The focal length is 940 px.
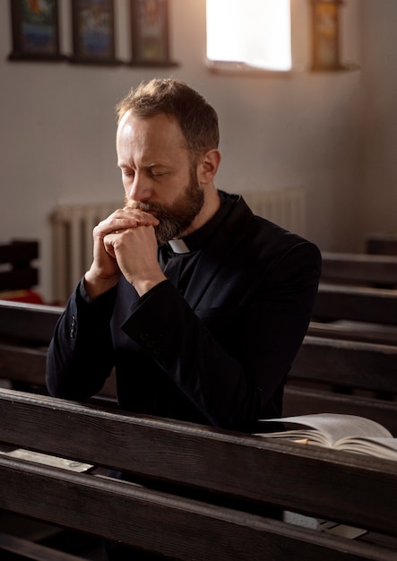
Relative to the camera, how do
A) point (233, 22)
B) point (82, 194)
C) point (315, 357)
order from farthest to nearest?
1. point (233, 22)
2. point (82, 194)
3. point (315, 357)

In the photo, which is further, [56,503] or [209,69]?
[209,69]

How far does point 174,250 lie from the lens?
2.13 m

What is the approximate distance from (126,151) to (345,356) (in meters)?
0.98

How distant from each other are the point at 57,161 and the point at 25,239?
73cm

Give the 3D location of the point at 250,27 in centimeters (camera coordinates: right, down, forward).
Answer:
(43, -211, 782)

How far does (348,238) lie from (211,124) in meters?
7.17

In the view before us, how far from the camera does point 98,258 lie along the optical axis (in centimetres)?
200

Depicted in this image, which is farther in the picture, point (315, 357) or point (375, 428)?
point (315, 357)

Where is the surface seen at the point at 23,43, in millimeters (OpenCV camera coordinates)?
(-1111, -1507, 5969)

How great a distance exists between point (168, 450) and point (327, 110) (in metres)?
7.29

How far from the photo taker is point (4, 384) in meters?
5.53

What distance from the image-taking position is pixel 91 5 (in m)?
6.37

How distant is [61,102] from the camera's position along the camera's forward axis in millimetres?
6340

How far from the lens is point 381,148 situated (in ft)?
29.4

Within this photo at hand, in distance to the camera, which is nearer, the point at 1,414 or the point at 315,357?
the point at 1,414

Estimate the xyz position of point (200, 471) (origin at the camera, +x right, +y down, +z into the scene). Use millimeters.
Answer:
(3, 333, 1635)

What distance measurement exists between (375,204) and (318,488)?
7.77 metres

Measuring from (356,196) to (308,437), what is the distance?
763 cm

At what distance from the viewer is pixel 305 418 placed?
1.75 meters

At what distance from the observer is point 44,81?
20.4 feet

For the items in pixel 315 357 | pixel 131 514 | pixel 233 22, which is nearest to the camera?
pixel 131 514

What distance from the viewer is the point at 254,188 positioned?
7.97m
